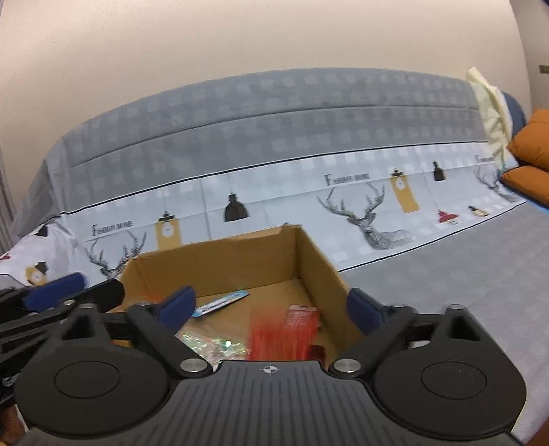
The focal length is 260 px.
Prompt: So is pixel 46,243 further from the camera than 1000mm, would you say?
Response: nope

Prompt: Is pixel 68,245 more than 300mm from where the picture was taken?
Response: yep

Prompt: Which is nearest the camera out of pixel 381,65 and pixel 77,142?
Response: pixel 77,142

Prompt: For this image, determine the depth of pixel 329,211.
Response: 626mm

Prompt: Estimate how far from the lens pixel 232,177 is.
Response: 618mm

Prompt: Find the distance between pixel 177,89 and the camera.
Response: 588mm

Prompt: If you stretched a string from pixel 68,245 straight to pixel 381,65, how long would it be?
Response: 1141mm

